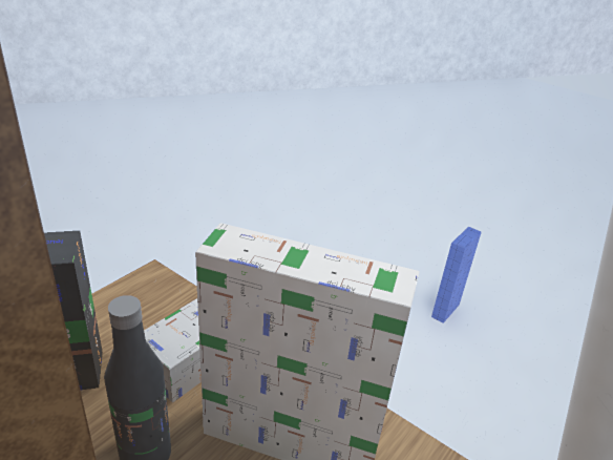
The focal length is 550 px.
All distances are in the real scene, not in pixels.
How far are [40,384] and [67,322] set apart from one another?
41.0cm

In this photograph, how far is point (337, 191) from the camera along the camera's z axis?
8.900 feet

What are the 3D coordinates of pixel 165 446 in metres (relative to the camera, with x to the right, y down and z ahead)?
(-0.162, 0.248, 0.626)

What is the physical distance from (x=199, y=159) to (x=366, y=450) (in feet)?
8.064

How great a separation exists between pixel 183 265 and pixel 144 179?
0.731 m

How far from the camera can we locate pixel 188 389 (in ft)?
2.382

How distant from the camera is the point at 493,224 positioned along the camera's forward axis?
256.7 cm

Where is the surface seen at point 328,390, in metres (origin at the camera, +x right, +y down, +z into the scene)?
(0.022, 0.165, 0.567)

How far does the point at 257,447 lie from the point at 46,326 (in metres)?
0.458

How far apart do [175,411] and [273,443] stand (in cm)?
14.2

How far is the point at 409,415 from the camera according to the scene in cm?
162.9

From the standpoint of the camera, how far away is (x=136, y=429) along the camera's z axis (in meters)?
0.579

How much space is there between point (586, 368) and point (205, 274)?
1.162 ft

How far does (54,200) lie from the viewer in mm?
2457

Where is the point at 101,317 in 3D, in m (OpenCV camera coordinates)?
(-0.312, 0.133, 0.830)

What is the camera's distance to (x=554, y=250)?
242.2 centimetres

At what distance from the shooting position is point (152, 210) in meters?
2.446

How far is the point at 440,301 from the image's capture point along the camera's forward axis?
76.31 inches
